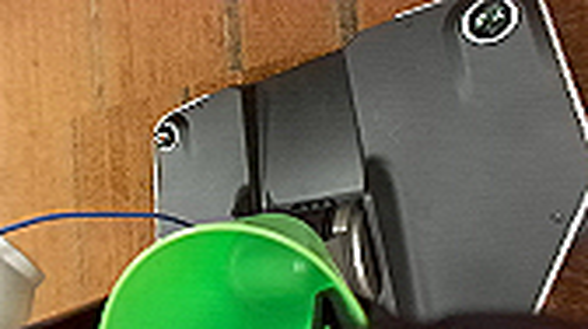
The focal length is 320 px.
Who's closer to the camera, the surface at (x=264, y=169) or the bright green cup at (x=232, y=281)?
Answer:
The bright green cup at (x=232, y=281)
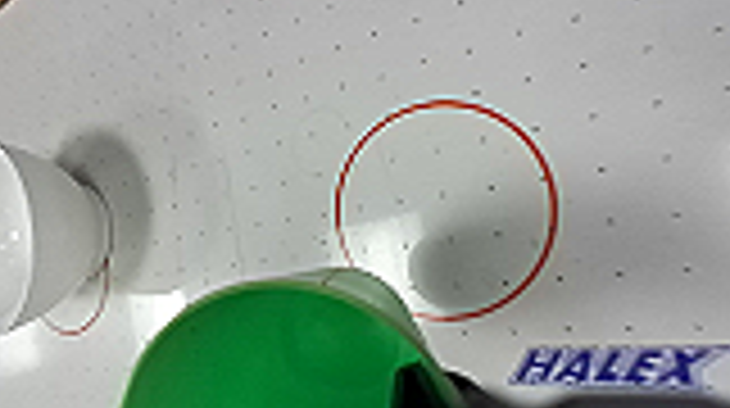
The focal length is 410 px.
Who's closer to the camera, the container at (x=283, y=360) or the surface at (x=555, y=374)?
Answer:
The container at (x=283, y=360)
